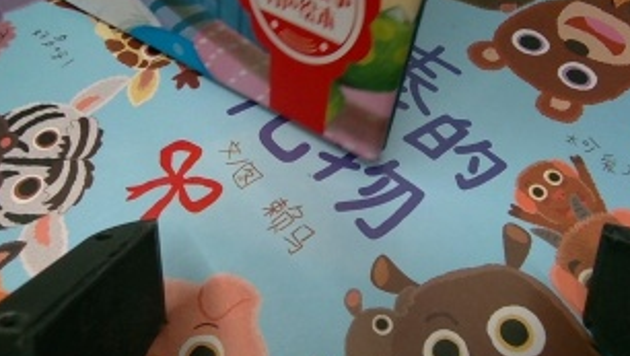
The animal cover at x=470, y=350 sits 9.0cm from the camera.
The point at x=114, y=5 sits 13.9cm from the camera.
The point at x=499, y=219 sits 10.6cm from the camera.
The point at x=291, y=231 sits 10.6cm from the camera.
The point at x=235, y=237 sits 10.6cm from the camera.
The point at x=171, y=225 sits 10.8cm from the camera.
